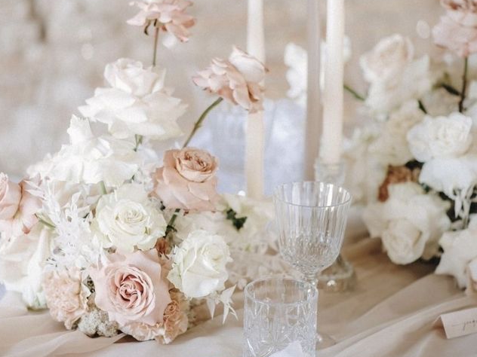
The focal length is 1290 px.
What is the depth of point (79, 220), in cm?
142.3
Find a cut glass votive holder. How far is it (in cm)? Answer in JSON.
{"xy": [278, 316], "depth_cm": 136.2}
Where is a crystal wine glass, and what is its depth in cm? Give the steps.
Location: (311, 228)
Opposite edges: (309, 181), (321, 346)
Size in the image = sqrt((321 - 309)^2 + (346 - 181)^2) = 165 px
Physical size: about 19.1 cm
Distance from the camera = focal length * physical size / size in the image = 1290 * 19.1 / 165 = 149.3 cm
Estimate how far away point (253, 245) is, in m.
1.624
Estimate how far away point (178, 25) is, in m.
1.526
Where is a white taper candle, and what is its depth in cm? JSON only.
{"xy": [334, 37], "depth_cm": 167.6}
